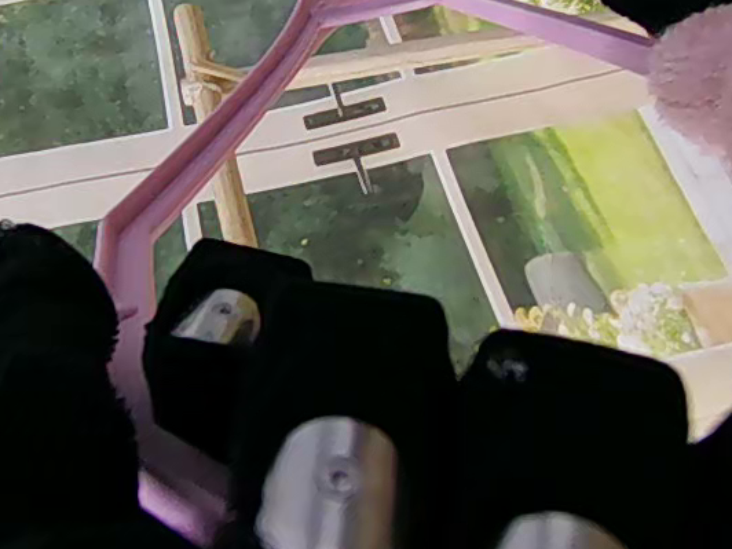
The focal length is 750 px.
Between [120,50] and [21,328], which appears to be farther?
[120,50]

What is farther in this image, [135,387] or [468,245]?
[468,245]

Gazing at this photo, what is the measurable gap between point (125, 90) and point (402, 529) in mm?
656

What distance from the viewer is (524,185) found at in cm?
64.4

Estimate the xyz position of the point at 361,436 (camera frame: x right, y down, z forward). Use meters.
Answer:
(-0.001, 0.015, 0.072)

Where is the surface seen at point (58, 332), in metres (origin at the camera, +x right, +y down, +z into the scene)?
(-0.034, 0.006, 0.080)

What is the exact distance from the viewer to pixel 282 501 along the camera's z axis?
0.226 ft

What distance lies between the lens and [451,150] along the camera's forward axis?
655mm

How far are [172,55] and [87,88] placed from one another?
85mm

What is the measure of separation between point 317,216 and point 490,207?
0.141 meters

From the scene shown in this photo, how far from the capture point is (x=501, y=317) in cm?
58.8

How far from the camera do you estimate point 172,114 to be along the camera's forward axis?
0.646m

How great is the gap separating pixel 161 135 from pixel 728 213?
17.73 inches

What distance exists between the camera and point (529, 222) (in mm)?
629

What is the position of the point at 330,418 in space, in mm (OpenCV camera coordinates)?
(-4, 14, 73)

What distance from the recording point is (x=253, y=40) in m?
0.688

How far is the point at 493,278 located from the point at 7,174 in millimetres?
411

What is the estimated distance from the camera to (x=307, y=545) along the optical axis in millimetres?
67

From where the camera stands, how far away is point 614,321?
59.6 centimetres

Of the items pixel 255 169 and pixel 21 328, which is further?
pixel 255 169

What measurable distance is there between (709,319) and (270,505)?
59.2 cm
